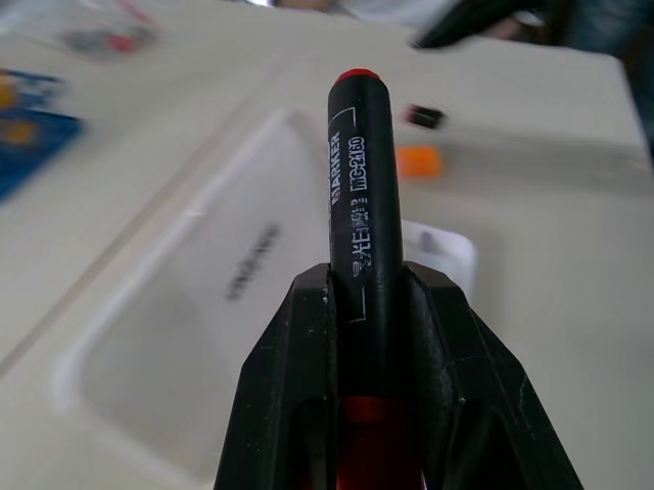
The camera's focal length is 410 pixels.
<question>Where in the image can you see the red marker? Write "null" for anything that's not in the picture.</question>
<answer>x=360, y=195</answer>
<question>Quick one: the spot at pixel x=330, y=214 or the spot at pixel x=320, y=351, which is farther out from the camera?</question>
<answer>The spot at pixel x=330, y=214</answer>
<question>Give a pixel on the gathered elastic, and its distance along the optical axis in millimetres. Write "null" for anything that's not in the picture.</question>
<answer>null</answer>
